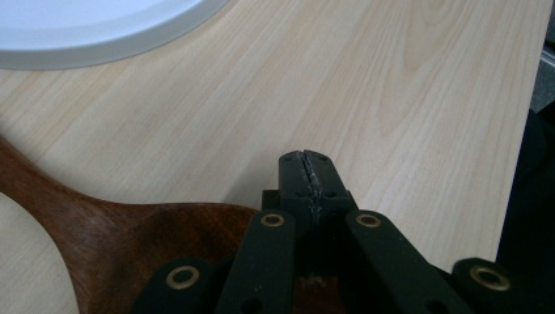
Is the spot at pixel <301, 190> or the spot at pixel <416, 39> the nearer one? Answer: The spot at pixel <301, 190>.
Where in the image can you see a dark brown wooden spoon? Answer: <125, 238>
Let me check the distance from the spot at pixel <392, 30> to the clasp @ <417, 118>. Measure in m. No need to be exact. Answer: Clasp not found.
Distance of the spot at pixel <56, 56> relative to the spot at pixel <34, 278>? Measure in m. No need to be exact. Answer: 0.09 m.
